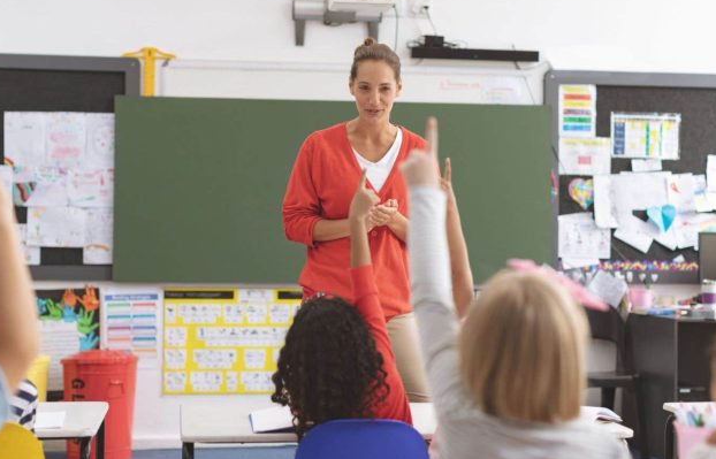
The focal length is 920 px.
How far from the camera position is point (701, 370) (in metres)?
5.00

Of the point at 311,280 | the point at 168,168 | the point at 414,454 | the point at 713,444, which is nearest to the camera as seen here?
the point at 713,444

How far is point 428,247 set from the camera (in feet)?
4.76

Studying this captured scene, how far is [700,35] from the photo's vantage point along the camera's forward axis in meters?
5.46

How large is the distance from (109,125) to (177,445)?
180 cm

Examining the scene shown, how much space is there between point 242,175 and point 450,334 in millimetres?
3718

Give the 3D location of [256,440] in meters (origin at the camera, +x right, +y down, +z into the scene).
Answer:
(-0.26, 0.53, 2.30)

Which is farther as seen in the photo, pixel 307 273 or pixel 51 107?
pixel 51 107

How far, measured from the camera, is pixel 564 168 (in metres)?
5.28

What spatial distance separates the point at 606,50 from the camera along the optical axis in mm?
5380

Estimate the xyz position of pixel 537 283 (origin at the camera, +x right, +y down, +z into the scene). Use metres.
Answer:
(0.25, 0.08, 1.28)

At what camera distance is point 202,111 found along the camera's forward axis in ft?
16.5

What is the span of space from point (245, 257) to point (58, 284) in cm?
104

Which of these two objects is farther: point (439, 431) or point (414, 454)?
point (414, 454)

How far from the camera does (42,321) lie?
16.4 ft

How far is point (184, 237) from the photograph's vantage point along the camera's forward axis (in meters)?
5.02

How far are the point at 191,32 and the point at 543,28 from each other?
6.65ft

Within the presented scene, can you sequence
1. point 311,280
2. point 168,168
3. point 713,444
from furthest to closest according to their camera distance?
1. point 168,168
2. point 311,280
3. point 713,444

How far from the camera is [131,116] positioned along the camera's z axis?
4.99m

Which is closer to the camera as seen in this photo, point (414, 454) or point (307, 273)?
point (414, 454)

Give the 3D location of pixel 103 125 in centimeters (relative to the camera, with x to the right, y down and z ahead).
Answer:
(-140, -57, 502)

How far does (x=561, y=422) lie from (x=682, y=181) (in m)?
4.40

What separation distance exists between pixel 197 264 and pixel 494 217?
5.48 ft
